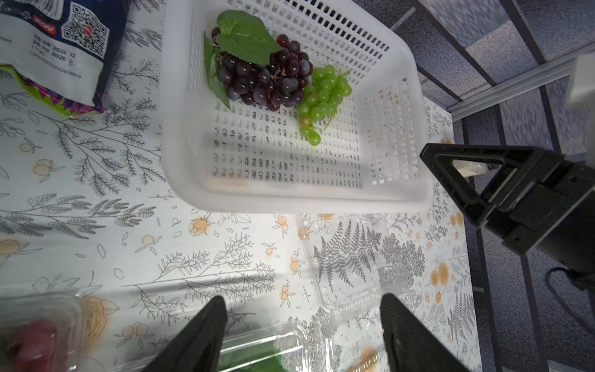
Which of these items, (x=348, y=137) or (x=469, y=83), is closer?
(x=348, y=137)

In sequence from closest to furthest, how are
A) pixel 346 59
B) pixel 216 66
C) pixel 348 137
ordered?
1. pixel 216 66
2. pixel 346 59
3. pixel 348 137

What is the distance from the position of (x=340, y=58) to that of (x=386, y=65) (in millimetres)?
84

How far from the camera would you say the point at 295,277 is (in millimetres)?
289

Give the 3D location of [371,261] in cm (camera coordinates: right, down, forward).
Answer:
(12.5, 12.7, 36.9)

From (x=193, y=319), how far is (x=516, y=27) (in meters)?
0.711

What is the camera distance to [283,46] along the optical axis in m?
0.287

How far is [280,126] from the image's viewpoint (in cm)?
31.1

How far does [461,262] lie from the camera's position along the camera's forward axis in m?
0.537

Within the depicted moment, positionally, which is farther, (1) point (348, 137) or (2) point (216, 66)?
(1) point (348, 137)

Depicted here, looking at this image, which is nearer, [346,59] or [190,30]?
[190,30]

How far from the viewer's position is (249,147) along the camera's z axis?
0.280 meters

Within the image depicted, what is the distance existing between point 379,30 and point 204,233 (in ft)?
1.150

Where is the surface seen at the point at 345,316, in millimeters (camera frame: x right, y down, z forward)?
(69, 190, 320)

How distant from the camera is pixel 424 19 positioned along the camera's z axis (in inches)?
16.81

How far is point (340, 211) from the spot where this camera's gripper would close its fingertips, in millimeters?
128

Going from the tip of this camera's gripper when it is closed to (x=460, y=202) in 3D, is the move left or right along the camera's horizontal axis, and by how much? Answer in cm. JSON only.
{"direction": "right", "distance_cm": 13.6}

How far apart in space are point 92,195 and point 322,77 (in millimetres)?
315

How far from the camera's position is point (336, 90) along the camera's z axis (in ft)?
1.108

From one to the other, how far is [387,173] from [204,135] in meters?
0.289

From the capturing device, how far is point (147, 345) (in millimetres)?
197

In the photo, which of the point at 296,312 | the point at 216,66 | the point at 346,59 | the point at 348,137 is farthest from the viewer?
the point at 348,137

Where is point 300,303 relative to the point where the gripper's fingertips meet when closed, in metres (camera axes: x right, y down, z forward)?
(0.000, 0.101, 0.190)

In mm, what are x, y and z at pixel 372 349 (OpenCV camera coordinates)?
(116, 249, 337)

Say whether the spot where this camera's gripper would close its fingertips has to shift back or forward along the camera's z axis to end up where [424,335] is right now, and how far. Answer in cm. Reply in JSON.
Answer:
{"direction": "back", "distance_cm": 2.7}

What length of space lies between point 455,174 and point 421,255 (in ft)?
1.083

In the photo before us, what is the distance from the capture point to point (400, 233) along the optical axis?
42.6 cm
